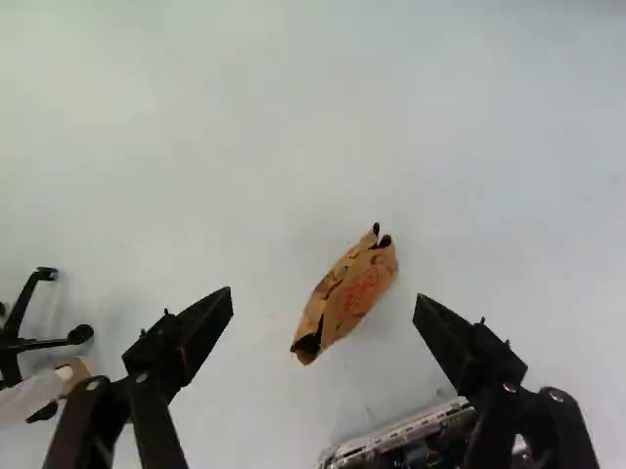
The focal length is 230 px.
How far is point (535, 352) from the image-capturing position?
0.72 meters

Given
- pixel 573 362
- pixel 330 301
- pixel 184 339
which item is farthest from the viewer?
pixel 573 362

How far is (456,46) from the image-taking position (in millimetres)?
958

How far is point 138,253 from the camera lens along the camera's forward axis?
101.9cm

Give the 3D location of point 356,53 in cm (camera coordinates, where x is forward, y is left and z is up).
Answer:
(102.8, -15.8, 83.5)

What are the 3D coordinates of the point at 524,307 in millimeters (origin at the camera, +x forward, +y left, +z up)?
(750, -663, -211)

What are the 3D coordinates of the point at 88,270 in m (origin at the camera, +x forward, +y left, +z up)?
(1.041, 1.045, -0.126)

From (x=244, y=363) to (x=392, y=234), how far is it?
0.73m

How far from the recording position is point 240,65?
44.00 inches

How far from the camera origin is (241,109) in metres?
1.07

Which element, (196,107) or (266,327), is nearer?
(266,327)

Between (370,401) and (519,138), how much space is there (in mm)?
1079

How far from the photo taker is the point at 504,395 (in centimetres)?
9.8

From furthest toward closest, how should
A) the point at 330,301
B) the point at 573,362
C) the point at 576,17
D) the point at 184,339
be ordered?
the point at 576,17, the point at 573,362, the point at 330,301, the point at 184,339

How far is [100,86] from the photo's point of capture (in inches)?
48.96

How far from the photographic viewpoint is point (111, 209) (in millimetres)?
1084

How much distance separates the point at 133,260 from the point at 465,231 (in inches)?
52.86

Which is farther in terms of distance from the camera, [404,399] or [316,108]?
[316,108]

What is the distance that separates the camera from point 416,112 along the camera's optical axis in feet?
3.07

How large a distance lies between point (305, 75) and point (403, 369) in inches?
49.38

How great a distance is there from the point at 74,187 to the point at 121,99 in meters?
0.51

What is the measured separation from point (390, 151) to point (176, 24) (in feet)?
4.47

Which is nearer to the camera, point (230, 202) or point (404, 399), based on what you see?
point (404, 399)
